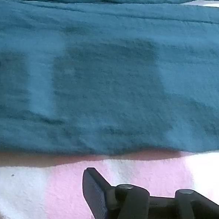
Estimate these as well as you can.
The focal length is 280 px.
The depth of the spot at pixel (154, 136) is 240 millimeters.
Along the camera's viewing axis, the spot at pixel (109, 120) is 242 millimeters out.
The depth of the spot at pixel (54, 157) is 220 millimeters.
